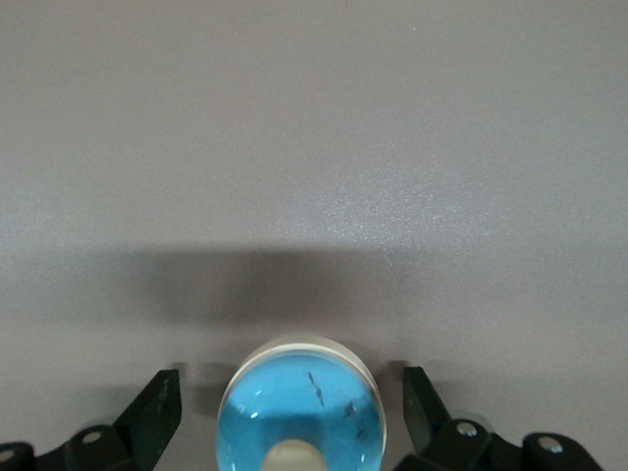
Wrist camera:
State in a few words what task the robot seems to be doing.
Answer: Reaching for a round blue object
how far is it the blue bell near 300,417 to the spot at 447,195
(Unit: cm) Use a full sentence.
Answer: The estimated distance from the spot at 447,195 to the blue bell near 300,417 is 10.0 cm.
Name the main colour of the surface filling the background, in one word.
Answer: Grey
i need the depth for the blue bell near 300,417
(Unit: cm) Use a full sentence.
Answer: The estimated depth of the blue bell near 300,417 from the camera is 11.8 cm.
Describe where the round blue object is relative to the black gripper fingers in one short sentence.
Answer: The round blue object is between the two black gripper fingers.
